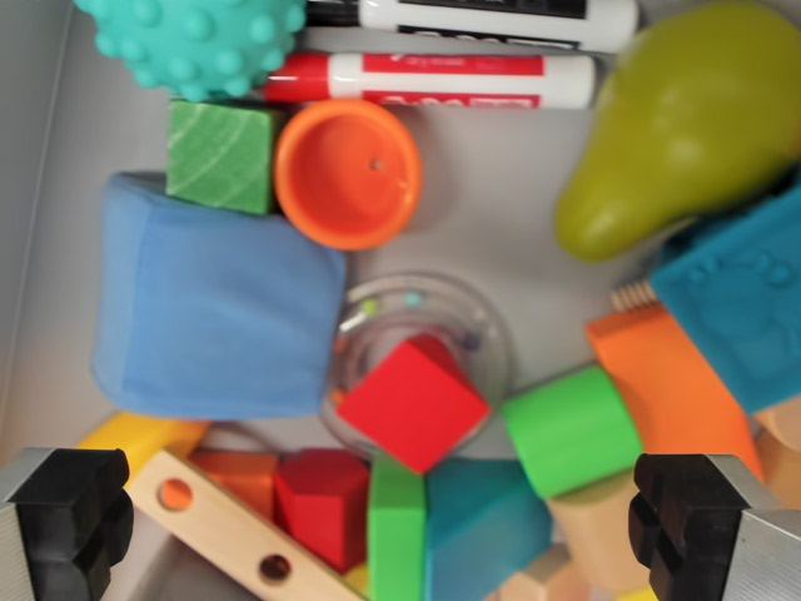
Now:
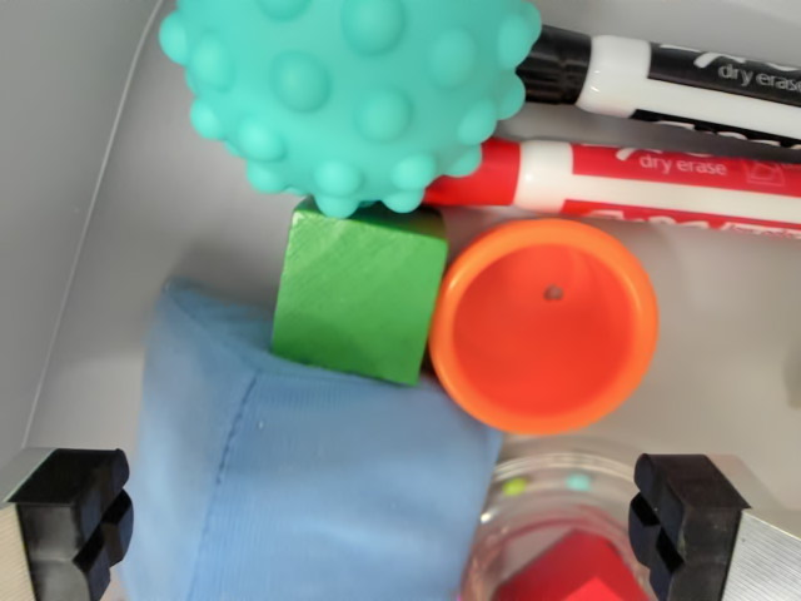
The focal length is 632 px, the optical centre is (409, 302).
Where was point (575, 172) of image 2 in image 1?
[365, 71]
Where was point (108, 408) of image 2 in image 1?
[79, 275]
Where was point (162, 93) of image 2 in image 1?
[91, 44]
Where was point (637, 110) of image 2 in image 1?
[399, 26]
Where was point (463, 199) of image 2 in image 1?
[295, 96]
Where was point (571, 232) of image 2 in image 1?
[357, 107]
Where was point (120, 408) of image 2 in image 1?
[88, 275]
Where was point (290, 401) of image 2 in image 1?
[180, 223]
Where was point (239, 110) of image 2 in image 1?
[117, 31]
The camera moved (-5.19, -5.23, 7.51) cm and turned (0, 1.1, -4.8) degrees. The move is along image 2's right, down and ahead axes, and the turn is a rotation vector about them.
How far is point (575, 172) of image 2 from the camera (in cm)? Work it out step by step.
Match in image 1: (365, 71)
Lens distortion: small
With the camera's turn undone = (365, 71) rotated by (0, -1.1, 4.8) degrees = (372, 67)
Disparity in x = 372 - 575 = -203 px
Pixels from centre = 372 - 409 = -37 px
Depth = (focal length · move right - pixels from centre · move ahead) / disparity = (632 · (-5.19) - (-37) · 7.51) / (-203) = (-3280.08 - (-277.87)) / (-203) = -3002.21 / (-203) = 14.8 cm
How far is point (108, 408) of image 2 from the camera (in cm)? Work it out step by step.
Match in image 1: (79, 275)
Lens distortion: small
With the camera's turn undone = (79, 275) rotated by (0, -1.1, 4.8) degrees = (67, 246)
Disparity in y = 246 - 408 = -162 px
Pixels from centre = 246 - 302 = -56 px
Depth = (focal length · move down - pixels from centre · move ahead) / disparity = (632 · (-5.23) - (-56) · 7.51) / (-162) = (-3305.36 - (-420.56)) / (-162) = -2884.8 / (-162) = 17.8 cm
